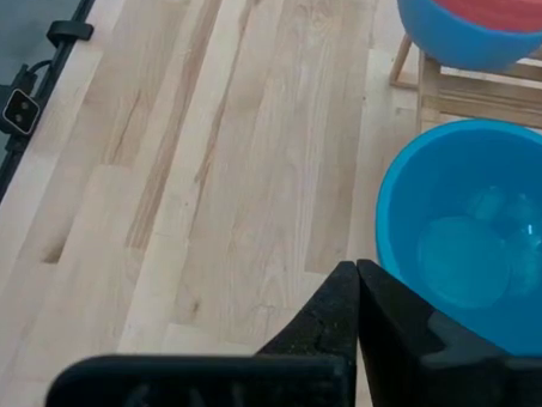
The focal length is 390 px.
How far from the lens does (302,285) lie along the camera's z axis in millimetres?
447

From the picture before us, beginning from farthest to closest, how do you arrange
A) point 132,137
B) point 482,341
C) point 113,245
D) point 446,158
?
point 132,137
point 113,245
point 446,158
point 482,341

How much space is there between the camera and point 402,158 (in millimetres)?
232

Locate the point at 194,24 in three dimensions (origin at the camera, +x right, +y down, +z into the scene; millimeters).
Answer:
(-113, -269, 599)

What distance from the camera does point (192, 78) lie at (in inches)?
22.10

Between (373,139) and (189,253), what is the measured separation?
28.1cm

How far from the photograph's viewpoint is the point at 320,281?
0.449 m

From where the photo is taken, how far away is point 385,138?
51.7 centimetres

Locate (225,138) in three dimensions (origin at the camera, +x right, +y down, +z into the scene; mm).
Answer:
(-58, -86, 524)

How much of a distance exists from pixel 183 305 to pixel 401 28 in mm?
515

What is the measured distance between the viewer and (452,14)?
10.48 inches

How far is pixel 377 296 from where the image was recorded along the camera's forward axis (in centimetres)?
7.8

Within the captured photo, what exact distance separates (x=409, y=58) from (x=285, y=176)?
0.899 ft

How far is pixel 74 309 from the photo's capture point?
44.8 centimetres

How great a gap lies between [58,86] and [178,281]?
0.328m

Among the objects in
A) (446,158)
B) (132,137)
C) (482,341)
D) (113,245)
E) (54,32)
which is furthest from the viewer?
(54,32)

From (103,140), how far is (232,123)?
167mm

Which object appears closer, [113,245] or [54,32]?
[113,245]

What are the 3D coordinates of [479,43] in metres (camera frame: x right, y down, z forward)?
(0.153, -0.118, 0.269)

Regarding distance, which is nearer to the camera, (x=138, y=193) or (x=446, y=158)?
(x=446, y=158)

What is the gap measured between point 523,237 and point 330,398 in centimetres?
28.4

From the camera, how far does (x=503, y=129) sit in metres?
0.238
